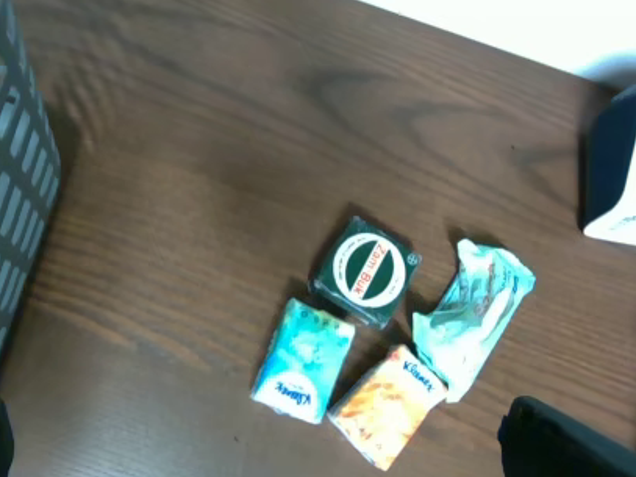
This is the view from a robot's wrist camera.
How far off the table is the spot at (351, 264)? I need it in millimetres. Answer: Around 26 millimeters
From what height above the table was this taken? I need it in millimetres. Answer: Around 388 millimeters
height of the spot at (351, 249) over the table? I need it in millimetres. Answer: Around 27 millimeters
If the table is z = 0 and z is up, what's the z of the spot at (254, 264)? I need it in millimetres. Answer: Around 0 millimeters
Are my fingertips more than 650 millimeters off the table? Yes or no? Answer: No
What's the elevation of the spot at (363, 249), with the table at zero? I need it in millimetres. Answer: Around 27 millimeters
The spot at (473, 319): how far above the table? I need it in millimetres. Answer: Around 38 millimeters
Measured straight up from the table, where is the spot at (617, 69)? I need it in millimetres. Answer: Around 22 millimeters
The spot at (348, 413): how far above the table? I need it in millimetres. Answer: Around 27 millimeters
